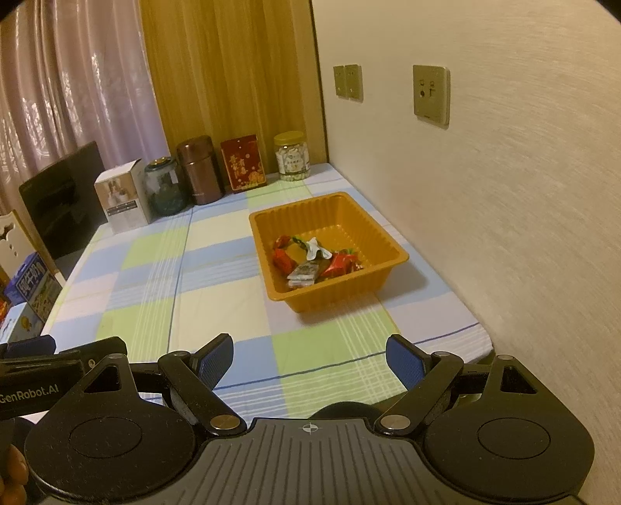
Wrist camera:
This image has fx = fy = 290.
Question: Determine whether pixel [155, 380] is positioned at a distance of less than 6 cm from the camera.
Answer: no

Question: Work out how far pixel [248, 156] is from the camera's viewpoint.
Answer: That's 78.4 cm.

Question: What distance separates the tray at pixel [388, 249] from pixel [248, 156]?
Answer: ~53.4 cm

Question: I wonder if pixel [189, 230] is further away from the camera than the tray at pixel [388, 249].
Answer: yes

Question: Distance from pixel [177, 254] to pixel [241, 89]?
Answer: Close to 52.4 cm.

Question: Depth to pixel [177, 254], please.
Answer: It's roughly 63.7 cm from the lens.

Question: Which object lies further away from the lens, pixel [241, 89] or pixel [159, 143]?
Answer: Pixel [159, 143] sits farther back.

Question: In this picture, how far from the camera is pixel [251, 96]?
Answer: It's roughly 75.9 cm from the lens.

